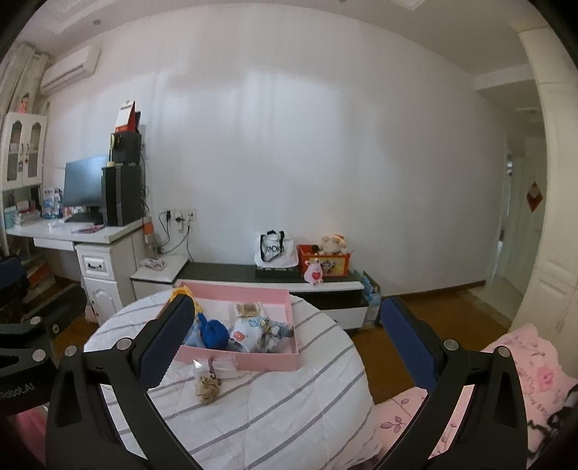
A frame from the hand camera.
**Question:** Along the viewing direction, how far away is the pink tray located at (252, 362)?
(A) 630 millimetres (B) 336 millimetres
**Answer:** (B)

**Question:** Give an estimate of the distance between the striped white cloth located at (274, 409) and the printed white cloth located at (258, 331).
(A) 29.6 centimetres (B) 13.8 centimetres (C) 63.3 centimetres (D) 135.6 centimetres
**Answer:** (B)

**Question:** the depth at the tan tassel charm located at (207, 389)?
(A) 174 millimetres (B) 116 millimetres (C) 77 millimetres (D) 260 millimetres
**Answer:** (D)

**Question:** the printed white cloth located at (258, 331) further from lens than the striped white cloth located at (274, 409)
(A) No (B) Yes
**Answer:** (B)

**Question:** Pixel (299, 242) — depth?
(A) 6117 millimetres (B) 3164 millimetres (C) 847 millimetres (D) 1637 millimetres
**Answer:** (D)

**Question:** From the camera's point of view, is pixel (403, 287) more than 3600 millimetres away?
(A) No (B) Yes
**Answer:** (A)

